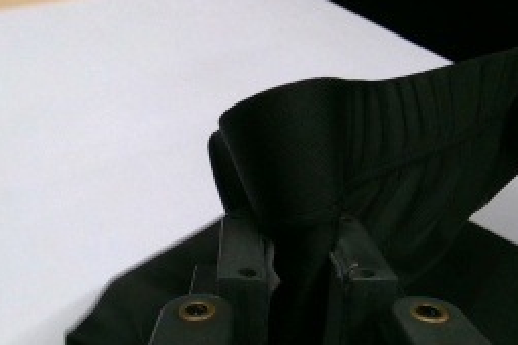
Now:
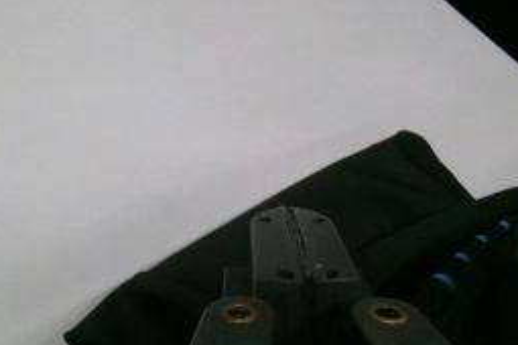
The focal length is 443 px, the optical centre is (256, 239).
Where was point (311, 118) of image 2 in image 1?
hidden
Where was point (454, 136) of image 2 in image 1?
hidden
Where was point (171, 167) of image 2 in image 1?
[172, 234]
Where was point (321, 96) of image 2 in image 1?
hidden
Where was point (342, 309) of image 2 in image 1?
on the gripper
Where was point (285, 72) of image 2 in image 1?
hidden
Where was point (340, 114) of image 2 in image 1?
hidden
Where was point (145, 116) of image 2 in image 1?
[145, 196]
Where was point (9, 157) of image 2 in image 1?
[35, 251]
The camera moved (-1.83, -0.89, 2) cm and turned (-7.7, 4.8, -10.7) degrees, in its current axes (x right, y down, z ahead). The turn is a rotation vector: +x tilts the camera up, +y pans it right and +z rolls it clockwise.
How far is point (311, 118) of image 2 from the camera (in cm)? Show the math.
Same point in image 1: hidden, so can't triangulate
Estimated depth ~ 24.0 cm
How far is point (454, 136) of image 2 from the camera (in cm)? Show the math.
Same point in image 1: hidden, so can't triangulate
Estimated depth ~ 28.9 cm
